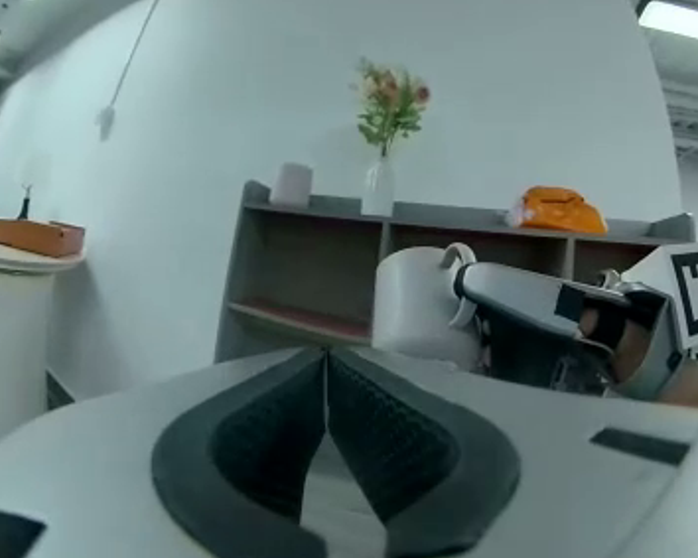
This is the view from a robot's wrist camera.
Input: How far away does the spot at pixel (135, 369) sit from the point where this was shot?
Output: approx. 90.5 cm
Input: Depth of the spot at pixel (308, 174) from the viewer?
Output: approx. 59.7 cm
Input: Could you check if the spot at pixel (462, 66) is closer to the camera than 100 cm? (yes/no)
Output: yes
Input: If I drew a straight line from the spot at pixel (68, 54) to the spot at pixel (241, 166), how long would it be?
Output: approx. 215.8 cm
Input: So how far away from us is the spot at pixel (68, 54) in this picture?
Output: approx. 120.0 cm
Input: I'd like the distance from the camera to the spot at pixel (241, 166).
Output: approx. 76.2 cm
